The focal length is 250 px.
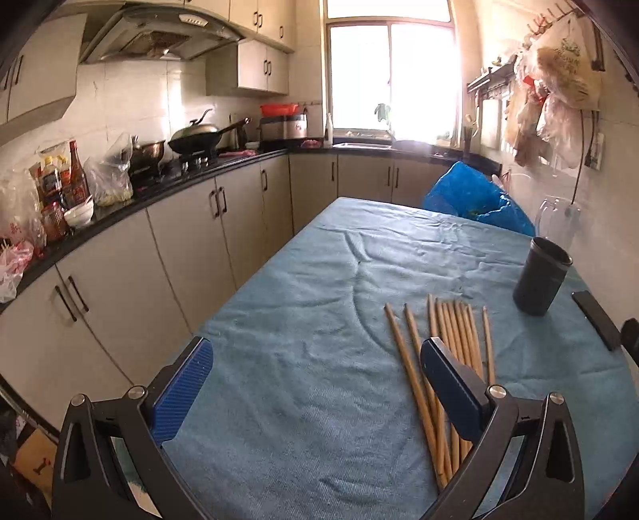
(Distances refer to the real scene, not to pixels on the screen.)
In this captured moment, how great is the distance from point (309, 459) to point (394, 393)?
3.89 inches

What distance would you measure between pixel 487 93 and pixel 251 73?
5.585 ft

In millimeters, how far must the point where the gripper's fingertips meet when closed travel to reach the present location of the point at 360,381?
117

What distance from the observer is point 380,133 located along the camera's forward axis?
187.4cm

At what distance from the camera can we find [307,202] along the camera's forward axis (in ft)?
5.737

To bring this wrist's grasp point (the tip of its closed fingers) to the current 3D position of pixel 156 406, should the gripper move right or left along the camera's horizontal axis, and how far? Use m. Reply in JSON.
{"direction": "left", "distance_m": 0.052}

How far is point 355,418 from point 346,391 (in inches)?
1.17

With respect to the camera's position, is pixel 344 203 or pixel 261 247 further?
pixel 261 247

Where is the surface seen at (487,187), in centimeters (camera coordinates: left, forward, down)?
(-64.0, 72.6, -30.1)

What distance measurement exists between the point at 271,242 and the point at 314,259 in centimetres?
129.0

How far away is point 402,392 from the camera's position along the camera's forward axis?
19.9cm

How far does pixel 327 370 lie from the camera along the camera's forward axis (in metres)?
0.225

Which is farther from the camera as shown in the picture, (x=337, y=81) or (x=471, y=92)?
(x=337, y=81)

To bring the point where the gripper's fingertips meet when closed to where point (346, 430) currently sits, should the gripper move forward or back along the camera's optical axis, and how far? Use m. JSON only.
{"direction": "forward", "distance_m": 0.040}

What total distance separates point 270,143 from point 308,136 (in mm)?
540

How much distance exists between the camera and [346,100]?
181.7 centimetres

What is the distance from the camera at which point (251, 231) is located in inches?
54.29

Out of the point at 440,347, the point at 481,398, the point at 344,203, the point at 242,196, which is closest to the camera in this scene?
the point at 481,398

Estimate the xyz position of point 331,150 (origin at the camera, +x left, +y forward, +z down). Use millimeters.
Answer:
(-91, 1492, -773)

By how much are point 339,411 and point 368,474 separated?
0.065m

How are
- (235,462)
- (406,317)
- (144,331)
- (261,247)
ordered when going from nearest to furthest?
(235,462) → (406,317) → (144,331) → (261,247)

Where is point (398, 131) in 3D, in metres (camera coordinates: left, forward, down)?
(-0.699, 1.807, -1.173)

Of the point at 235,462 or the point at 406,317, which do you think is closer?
the point at 235,462

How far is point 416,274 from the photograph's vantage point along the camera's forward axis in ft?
1.199

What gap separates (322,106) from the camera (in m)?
1.802

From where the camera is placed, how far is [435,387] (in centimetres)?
8.8

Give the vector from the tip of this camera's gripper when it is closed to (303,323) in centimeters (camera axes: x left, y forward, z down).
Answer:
(1.6, 15.1, 3.0)
